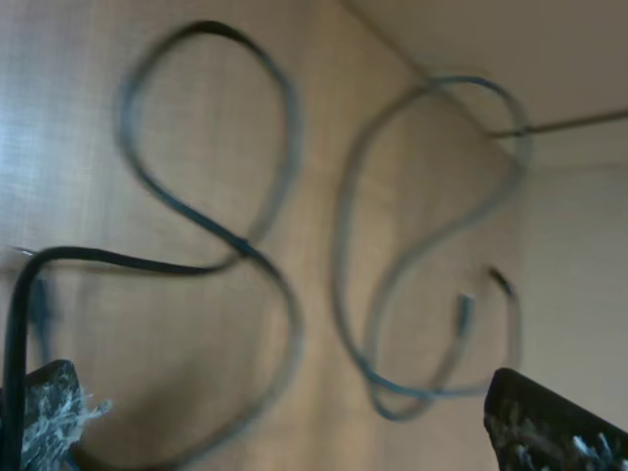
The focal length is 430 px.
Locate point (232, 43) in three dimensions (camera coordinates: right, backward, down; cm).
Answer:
(-3.7, -18.6, -8.5)

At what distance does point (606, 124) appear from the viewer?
374 millimetres

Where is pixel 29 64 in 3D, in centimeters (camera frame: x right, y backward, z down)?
(-8.9, -12.7, -5.4)

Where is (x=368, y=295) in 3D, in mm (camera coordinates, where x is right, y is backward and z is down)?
(34, -269, 37)

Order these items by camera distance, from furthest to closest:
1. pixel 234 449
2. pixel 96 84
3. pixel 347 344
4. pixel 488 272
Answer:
pixel 488 272, pixel 347 344, pixel 234 449, pixel 96 84

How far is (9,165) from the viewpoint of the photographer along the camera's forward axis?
0.404 ft

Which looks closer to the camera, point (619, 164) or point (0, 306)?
point (0, 306)

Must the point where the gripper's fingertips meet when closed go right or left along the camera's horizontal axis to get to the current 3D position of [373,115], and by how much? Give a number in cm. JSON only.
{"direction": "right", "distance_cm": 4.4}

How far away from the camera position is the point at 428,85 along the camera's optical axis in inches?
12.79

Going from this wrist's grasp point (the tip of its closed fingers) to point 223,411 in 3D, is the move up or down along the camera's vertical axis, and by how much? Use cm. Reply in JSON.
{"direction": "down", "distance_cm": 4.4}

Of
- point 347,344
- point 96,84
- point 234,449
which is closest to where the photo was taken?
point 96,84

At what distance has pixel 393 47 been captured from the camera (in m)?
0.29

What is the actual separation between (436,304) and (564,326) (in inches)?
8.31

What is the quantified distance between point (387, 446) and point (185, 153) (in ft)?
0.77

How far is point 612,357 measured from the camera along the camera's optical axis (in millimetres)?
432

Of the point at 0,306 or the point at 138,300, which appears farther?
the point at 138,300

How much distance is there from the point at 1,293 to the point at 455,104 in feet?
1.12

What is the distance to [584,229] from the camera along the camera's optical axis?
46.0 cm

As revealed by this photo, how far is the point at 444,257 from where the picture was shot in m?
0.35

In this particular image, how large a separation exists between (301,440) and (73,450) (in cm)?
11.9

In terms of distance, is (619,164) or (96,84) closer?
(96,84)

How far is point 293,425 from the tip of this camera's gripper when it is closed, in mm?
140

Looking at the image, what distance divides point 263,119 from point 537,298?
40.6 centimetres

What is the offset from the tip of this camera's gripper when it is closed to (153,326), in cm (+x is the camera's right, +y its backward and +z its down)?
(-5.5, -6.4, 0.1)

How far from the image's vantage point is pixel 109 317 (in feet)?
0.48

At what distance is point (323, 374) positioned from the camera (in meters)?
0.24

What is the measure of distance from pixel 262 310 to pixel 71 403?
11.5 centimetres
